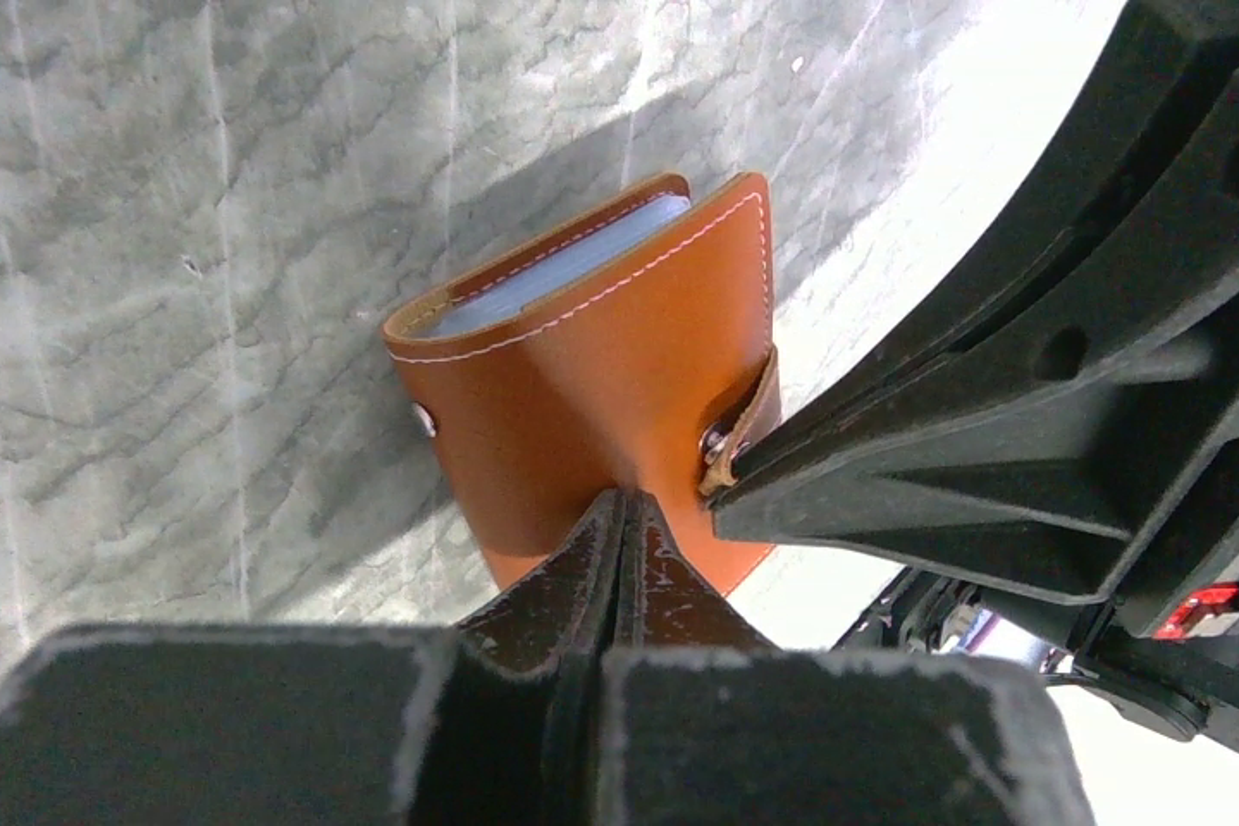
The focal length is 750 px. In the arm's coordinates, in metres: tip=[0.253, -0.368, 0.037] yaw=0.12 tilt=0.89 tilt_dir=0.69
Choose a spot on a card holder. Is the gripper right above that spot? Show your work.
Card holder: at (584, 357)
Going straight down, the gripper lands at: (551, 460)
Offset right in the image ≈ -0.011 m (as if seen from straight overhead; perspective puts the point's pixel right of the landing spot)
Offset up in the image ≈ 0.035 m
Image right, in the arm's axes = (cos(yaw), sin(yaw)) = (cos(0.12), sin(0.12)) = (0.993, 0.120)
Image up, in the arm's axes = (-sin(yaw), cos(yaw)) = (-0.120, 0.993)
Move = offset right · image right + offset up · image up = -0.011 · (0.993, 0.120) + 0.035 · (-0.120, 0.993) = (-0.015, 0.033) m
Target = tip + move = (0.253, -0.368) + (-0.015, 0.033) = (0.238, -0.335) m
Length of the move = √((-0.015)² + 0.033²) = 0.036 m
Lined up (within 0.02 m)? 0.036 ≥ 0.02, so no
